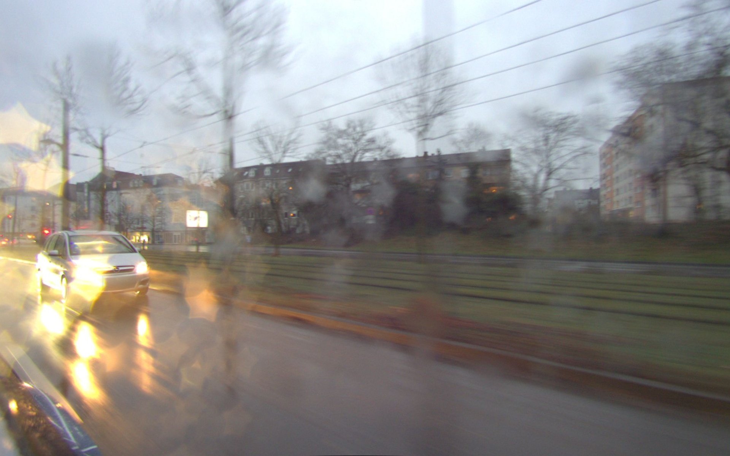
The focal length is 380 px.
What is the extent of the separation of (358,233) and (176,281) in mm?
25650

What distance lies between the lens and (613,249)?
20974 mm

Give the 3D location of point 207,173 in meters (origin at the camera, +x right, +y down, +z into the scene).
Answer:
(-12.56, -4.31, 31.47)

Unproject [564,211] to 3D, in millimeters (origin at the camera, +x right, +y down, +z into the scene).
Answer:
(13287, -926, 24521)

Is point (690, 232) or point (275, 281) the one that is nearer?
point (275, 281)

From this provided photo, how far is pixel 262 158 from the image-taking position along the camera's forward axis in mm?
23621

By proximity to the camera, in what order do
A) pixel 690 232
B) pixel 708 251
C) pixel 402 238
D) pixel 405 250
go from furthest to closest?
1. pixel 402 238
2. pixel 405 250
3. pixel 690 232
4. pixel 708 251

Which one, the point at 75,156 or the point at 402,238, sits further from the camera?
the point at 402,238

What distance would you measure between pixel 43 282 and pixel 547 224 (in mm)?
26225

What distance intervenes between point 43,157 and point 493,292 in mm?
27409

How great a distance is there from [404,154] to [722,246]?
23.3m

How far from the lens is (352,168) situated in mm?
39275

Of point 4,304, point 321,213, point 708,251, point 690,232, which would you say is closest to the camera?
point 4,304

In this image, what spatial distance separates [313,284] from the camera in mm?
10370

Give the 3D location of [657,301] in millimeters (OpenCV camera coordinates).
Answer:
(5703, 1396, 7241)

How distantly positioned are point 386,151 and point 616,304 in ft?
110

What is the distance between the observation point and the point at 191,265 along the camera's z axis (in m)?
18.1

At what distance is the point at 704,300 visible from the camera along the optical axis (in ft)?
24.3

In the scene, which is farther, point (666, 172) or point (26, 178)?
point (26, 178)

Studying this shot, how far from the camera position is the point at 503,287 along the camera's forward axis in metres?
9.38

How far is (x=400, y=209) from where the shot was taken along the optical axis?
33403mm

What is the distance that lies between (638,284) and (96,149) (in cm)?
2067

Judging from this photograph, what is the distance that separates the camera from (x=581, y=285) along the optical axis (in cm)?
955
